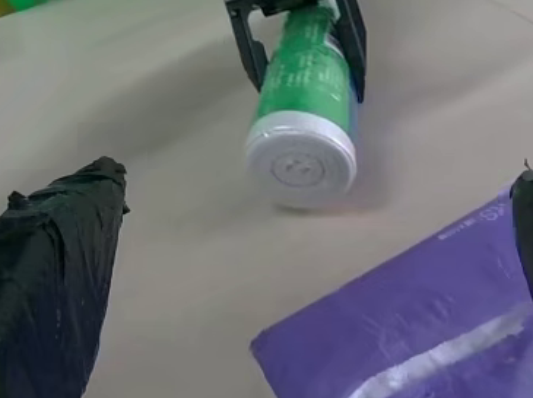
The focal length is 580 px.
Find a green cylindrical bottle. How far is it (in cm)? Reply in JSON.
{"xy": [301, 161], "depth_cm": 28.3}
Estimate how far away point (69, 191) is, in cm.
8.6
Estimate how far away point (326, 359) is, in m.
0.177
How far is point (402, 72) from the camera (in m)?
0.370
